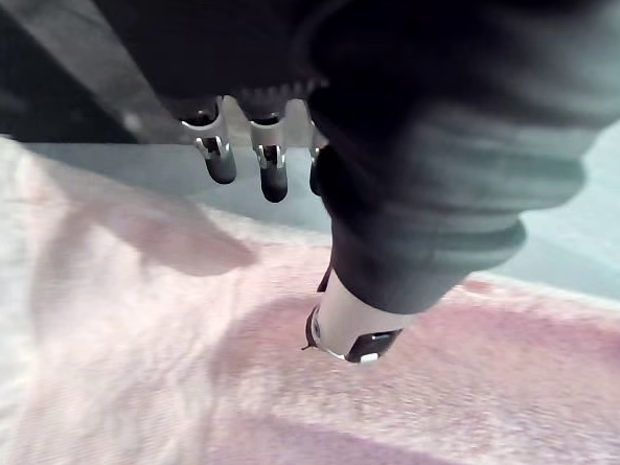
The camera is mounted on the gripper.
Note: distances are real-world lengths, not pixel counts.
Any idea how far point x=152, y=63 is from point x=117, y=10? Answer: About 14 millimeters
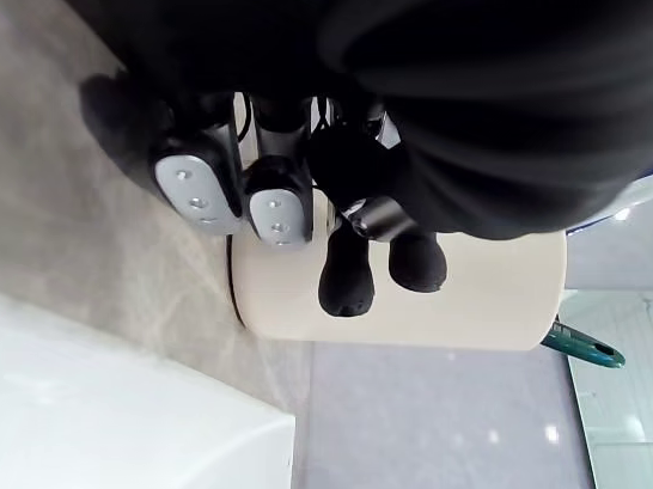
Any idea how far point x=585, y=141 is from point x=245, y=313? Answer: About 151 millimeters
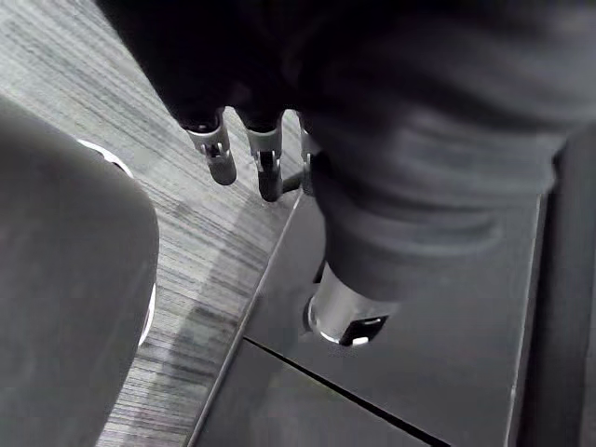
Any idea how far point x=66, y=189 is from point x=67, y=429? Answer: About 109 millimeters
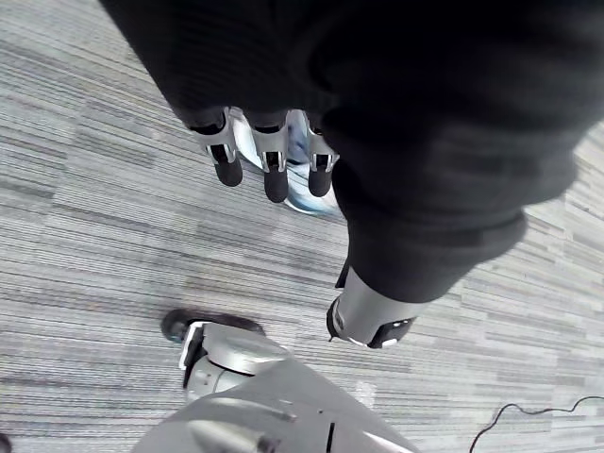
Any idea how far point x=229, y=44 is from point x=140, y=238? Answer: About 569 millimeters
